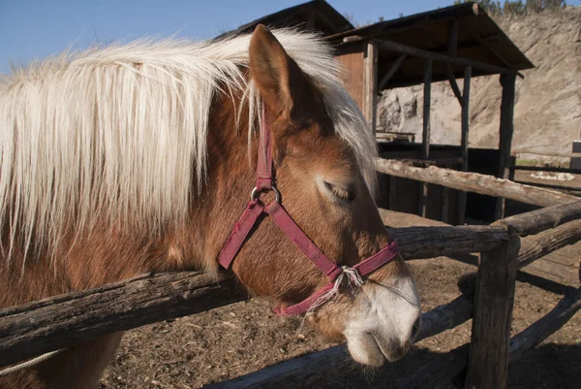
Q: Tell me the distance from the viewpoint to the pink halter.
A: 89.2 cm
